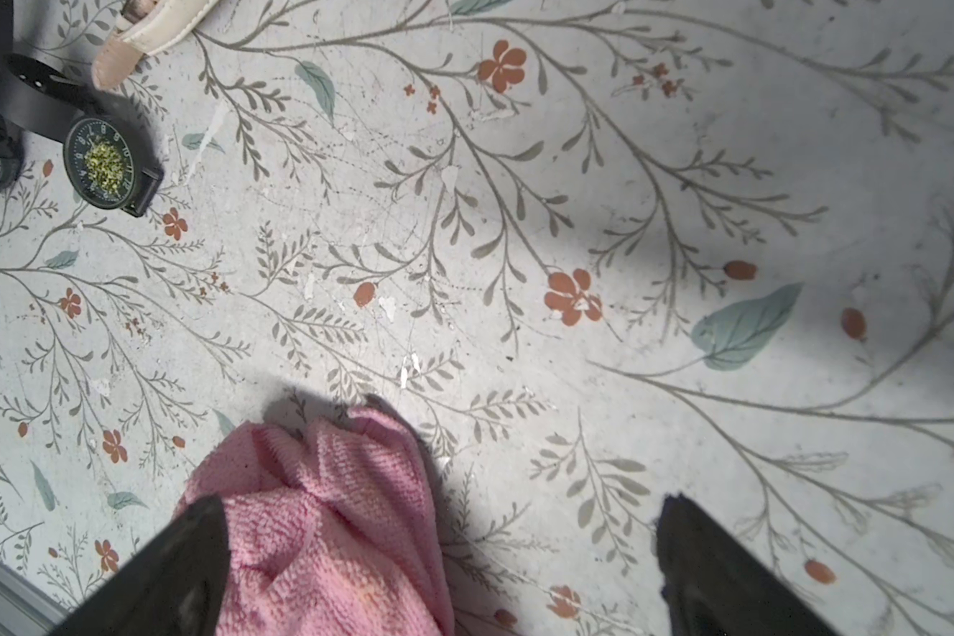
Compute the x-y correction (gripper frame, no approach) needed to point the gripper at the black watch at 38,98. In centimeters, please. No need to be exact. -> 18 to the left, 5 up
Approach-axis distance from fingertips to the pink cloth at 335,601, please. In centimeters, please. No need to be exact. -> 3
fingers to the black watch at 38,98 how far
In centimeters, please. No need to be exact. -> 24
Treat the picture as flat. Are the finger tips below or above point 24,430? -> below
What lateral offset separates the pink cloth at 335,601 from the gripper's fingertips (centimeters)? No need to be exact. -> 4 to the left
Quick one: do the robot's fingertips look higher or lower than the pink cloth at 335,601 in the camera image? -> higher
